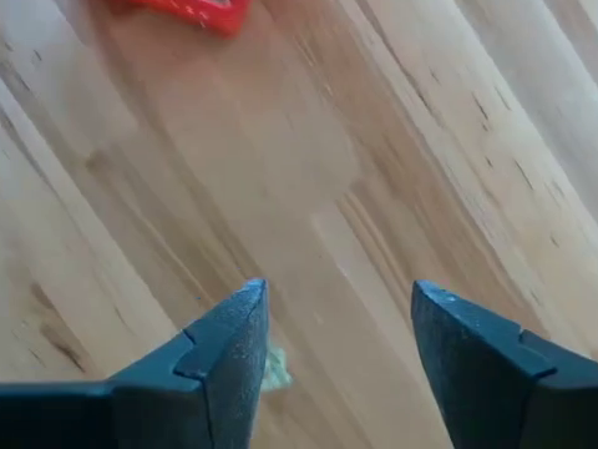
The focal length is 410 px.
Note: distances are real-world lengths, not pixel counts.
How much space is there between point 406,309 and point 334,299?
0.131 ft

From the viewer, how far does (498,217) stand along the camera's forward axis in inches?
8.66

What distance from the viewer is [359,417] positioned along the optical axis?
0.22 m

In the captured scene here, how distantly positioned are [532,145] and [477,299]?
9.1cm

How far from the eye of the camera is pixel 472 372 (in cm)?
7.4

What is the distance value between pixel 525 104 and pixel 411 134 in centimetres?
6.7

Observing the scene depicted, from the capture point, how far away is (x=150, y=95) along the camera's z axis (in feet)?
0.69

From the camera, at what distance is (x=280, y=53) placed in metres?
0.21

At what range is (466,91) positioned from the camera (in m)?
0.22

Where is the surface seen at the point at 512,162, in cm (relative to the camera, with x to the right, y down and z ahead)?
(11.8, -3.4, 22.0)

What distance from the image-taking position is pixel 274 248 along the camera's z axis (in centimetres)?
21.4

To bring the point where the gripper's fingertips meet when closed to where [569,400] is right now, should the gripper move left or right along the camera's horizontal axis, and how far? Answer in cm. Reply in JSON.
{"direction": "right", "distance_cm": 2.2}

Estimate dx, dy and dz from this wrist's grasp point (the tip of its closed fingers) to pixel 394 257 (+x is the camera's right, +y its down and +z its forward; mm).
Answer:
(39, -1, 108)

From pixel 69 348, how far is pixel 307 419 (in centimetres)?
12.9

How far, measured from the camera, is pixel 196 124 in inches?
8.34

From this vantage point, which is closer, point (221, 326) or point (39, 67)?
point (221, 326)

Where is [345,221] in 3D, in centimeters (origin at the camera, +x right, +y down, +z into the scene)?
(2.5, -0.2, 21.6)

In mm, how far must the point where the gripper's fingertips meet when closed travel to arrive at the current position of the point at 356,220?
111

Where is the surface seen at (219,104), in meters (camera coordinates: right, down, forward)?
(-0.041, -0.063, 0.212)

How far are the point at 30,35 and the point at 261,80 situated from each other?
119 mm

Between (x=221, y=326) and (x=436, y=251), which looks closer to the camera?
(x=221, y=326)

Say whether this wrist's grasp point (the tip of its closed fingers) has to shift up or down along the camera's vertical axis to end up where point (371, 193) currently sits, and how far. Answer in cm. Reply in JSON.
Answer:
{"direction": "up", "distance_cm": 3.5}

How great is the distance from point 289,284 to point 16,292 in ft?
0.46

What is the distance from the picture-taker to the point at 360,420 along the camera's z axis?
21.6 centimetres
